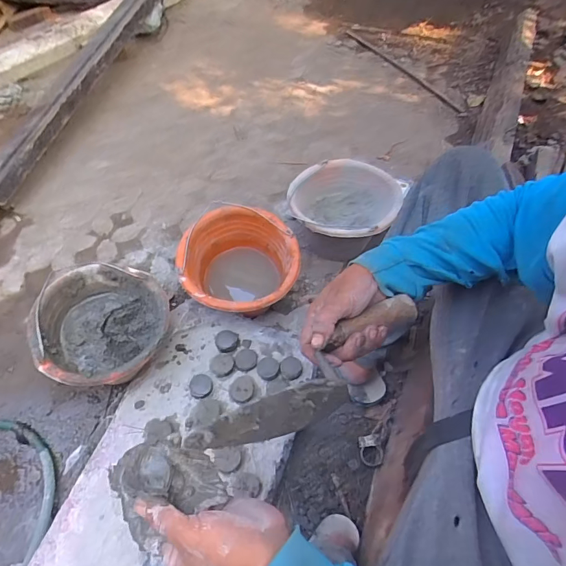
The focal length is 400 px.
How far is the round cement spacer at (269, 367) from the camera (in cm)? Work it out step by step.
Edges: (268, 356), (268, 381)
Real span ≈ 4.9 cm
Span in pixels = 381 - 356 = 25 px
Distance = focal length × real span / span in pixels = 400 × 4.9 / 25 = 78.4 cm
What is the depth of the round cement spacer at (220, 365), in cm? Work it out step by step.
Edges: (209, 365), (234, 365)
Real span ≈ 5.0 cm
Span in pixels = 234 - 209 = 25 px
Distance = focal length × real span / span in pixels = 400 × 5.0 / 25 = 80.0 cm
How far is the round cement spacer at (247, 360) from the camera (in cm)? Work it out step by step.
Edges: (234, 360), (257, 360)
Real span ≈ 4.7 cm
Span in pixels = 257 - 234 = 23 px
Distance = focal length × real span / span in pixels = 400 × 4.7 / 23 = 81.7 cm
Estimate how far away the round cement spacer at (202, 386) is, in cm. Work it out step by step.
Edges: (201, 373), (201, 398)
Real span ≈ 4.8 cm
Span in pixels = 398 - 373 = 25 px
Distance = focal length × real span / span in pixels = 400 × 4.8 / 25 = 76.8 cm
